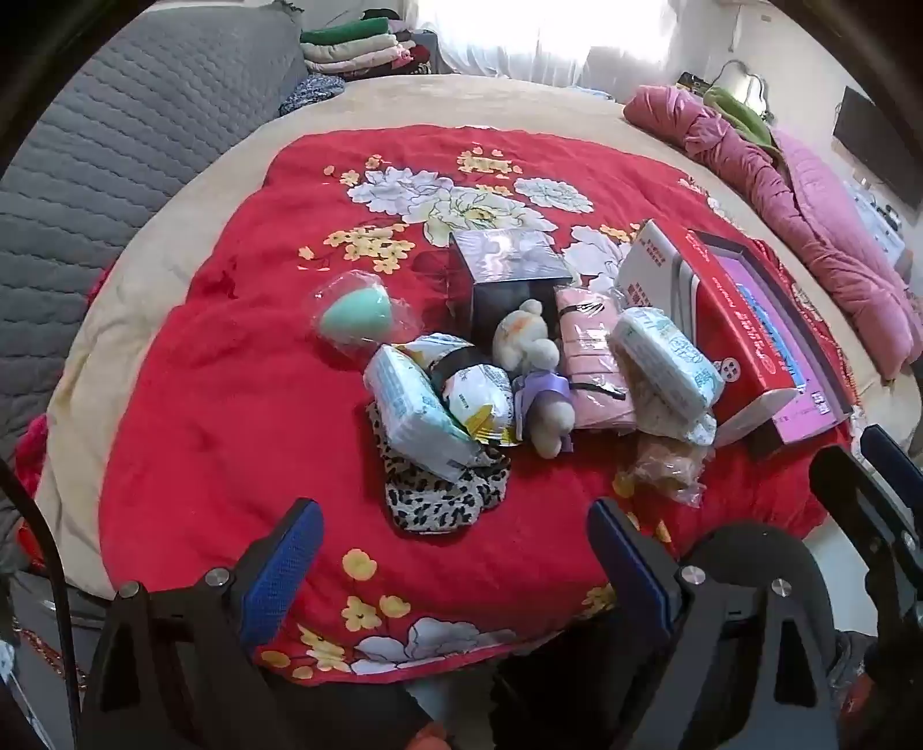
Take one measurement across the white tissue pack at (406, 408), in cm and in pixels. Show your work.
Physical size ≈ 8.6 cm
Opposite edges: (370, 361), (460, 478)
Size in the image = √((460 − 370)² + (478 − 361)²) = 148 px
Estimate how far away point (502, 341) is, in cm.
22.4
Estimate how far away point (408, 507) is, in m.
0.183
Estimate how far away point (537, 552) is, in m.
0.192
